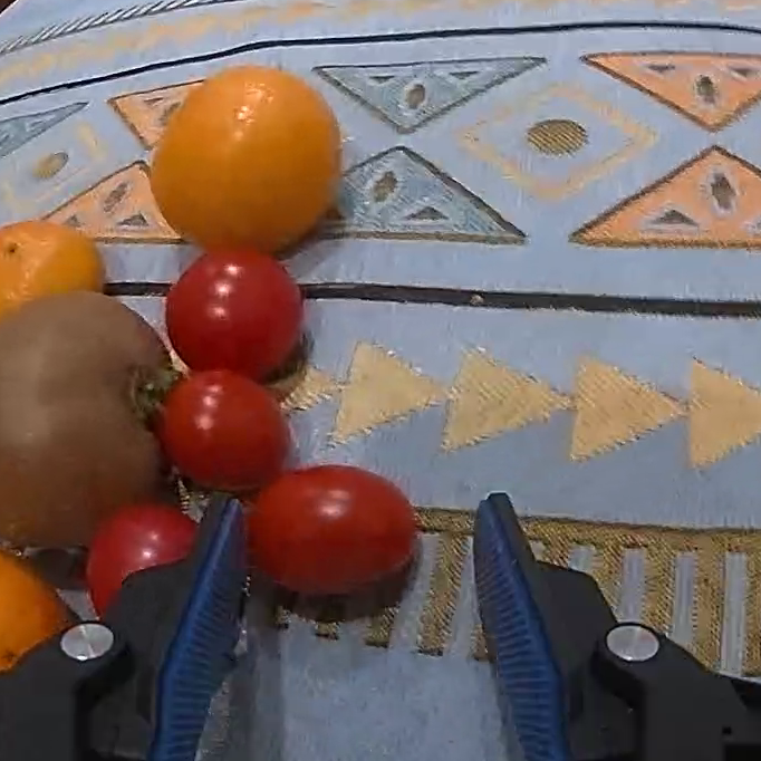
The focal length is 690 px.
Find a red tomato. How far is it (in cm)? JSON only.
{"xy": [326, 530], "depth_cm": 12.0}
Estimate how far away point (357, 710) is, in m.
0.117
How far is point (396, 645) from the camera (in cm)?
12.4
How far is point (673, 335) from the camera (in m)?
0.151
